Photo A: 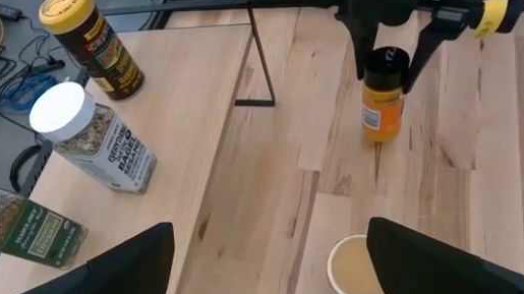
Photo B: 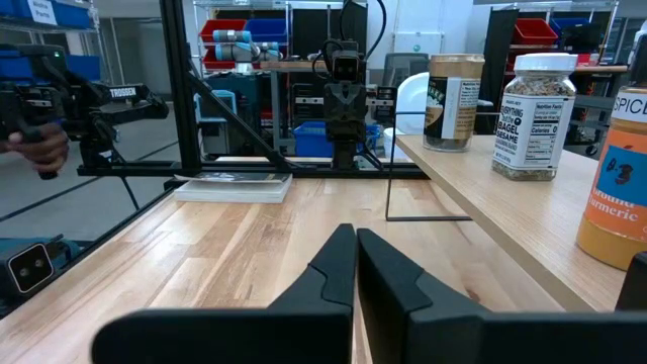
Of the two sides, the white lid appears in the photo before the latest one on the left.
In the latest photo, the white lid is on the right.
